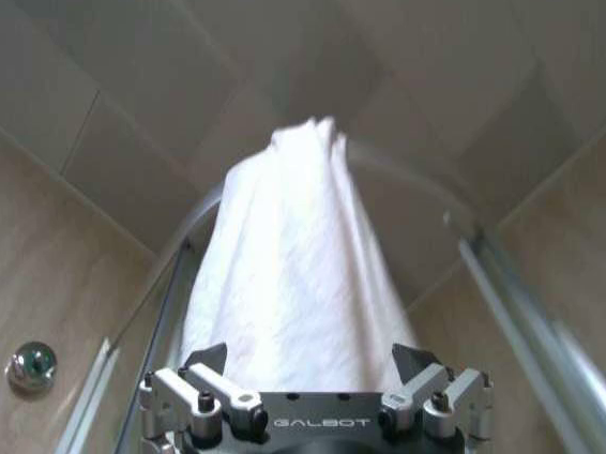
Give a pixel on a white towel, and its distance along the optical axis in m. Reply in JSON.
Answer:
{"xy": [294, 266], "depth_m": 0.346}

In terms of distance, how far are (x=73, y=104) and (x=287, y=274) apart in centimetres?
97.1

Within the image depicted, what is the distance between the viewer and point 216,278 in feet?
1.421

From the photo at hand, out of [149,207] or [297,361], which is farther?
[149,207]

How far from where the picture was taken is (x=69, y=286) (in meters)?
0.943

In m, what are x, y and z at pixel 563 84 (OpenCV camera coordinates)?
(0.729, -0.300, 1.005)

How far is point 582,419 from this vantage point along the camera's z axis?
44.0cm

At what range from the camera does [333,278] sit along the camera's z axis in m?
0.305

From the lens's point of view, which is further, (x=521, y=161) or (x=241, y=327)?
(x=521, y=161)

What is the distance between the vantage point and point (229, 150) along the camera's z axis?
41.87 inches

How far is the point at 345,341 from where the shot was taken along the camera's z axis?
255 millimetres

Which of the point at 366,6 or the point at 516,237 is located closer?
the point at 366,6

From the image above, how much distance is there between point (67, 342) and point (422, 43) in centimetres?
109.8

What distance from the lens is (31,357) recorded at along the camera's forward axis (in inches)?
30.20

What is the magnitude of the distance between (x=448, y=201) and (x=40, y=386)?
961 mm

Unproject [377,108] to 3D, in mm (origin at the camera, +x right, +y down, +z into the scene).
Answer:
(213, -256, 1021)

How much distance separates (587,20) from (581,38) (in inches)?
1.23

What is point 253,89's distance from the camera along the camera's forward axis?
38.93 inches
